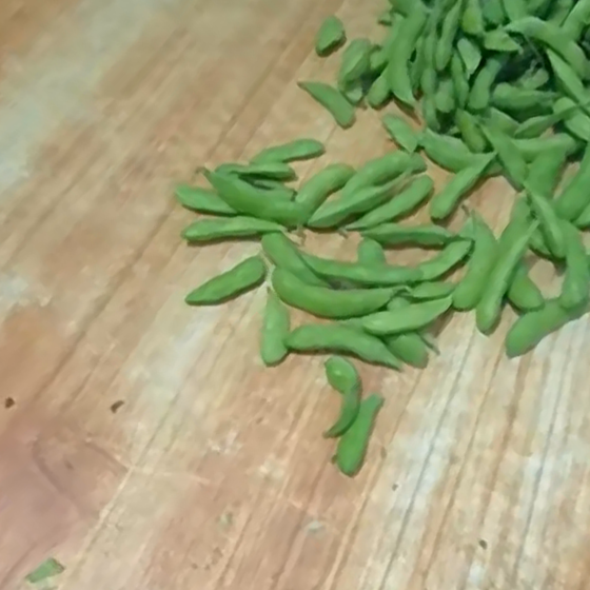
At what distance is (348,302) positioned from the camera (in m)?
0.325

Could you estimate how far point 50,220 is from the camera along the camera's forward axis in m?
0.362

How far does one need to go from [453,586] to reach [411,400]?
2.95 inches

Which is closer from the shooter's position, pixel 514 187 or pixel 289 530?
pixel 289 530

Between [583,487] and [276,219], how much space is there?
0.584 feet

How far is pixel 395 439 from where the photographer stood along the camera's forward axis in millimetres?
295

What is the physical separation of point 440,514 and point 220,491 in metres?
0.085

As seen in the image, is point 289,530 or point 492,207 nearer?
point 289,530

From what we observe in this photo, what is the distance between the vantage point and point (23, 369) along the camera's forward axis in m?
0.316

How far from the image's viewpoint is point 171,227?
360mm

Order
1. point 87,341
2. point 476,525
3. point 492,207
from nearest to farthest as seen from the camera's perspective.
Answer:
point 476,525 < point 87,341 < point 492,207

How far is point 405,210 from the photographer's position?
0.358 meters

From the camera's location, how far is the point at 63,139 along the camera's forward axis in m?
0.388

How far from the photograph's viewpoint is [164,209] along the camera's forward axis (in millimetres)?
366

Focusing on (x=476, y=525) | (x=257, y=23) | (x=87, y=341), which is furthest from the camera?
(x=257, y=23)

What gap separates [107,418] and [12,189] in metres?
0.143

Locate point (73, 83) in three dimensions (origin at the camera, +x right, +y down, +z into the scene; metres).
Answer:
(-0.123, -0.117, 0.409)

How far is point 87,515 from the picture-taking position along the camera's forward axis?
0.922 feet

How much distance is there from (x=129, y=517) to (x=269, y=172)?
0.591 feet

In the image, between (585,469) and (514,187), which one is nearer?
(585,469)

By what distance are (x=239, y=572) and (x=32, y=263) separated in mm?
175

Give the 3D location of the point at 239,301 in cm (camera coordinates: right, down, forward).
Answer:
(-2.5, 0.3, 33.3)

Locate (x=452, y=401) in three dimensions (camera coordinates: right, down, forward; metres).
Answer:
(0.066, 0.045, 0.303)
